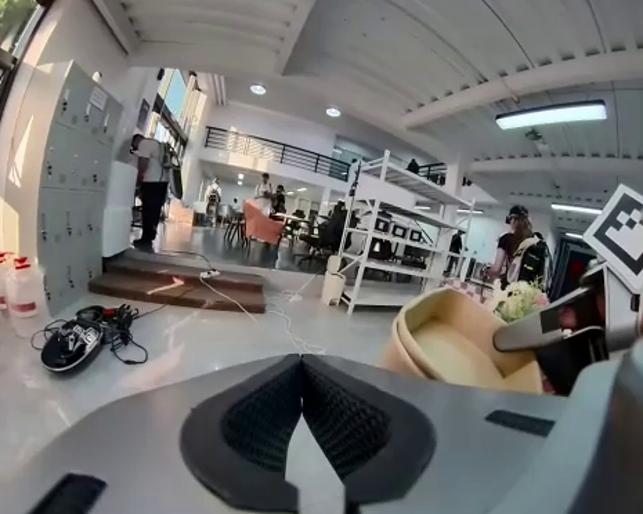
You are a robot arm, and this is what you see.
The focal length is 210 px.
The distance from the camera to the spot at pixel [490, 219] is 4.471 m.
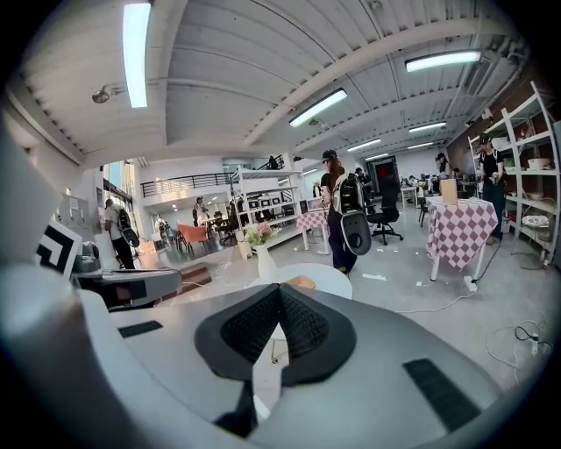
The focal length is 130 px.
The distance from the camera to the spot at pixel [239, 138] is 2.859 m.
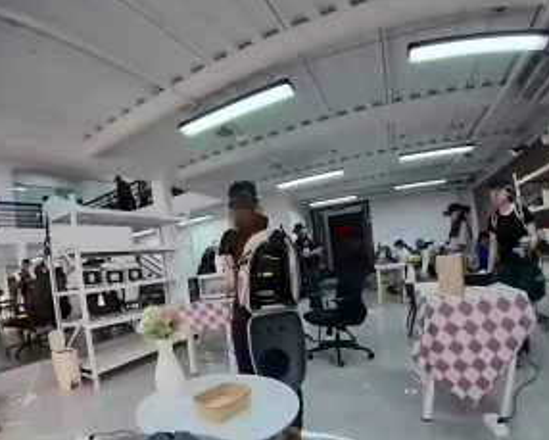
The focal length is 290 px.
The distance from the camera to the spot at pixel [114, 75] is 2.293 m.
